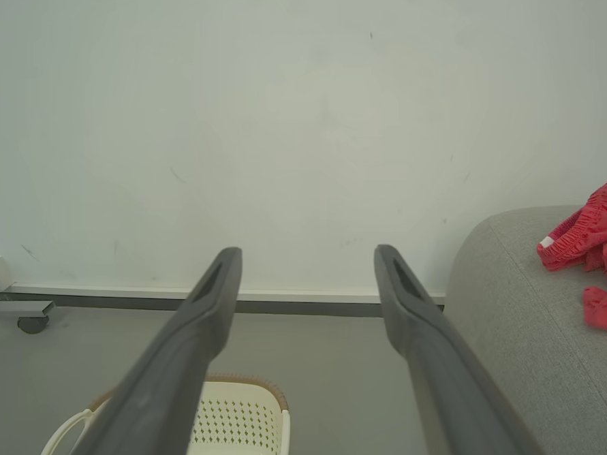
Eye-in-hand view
distance camera the seat near (565,359)
(in metres) A rough figure will do.
0.29 m.

distance camera the point at (45,69)
(in metres) A rough figure will do.
0.62 m.

distance camera the point at (383,353)
(in metres) A rough figure will do.
0.68 m.

distance camera the point at (567,167)
(in metres) A rough figure will do.
0.58 m.

distance camera the point at (377,370)
(in metres) A rough figure will do.
0.65 m.

distance camera the point at (582,357)
(in metres) A rough figure will do.
0.28 m.

If I'm looking through this camera, how far away is the point at (174,190), in metres? A rough figure will do.
0.70 m.

I need the actual distance from the point at (377,370) to the seat near (565,359), not the on-screen one. (in metres) A rough figure will do.
0.40 m.

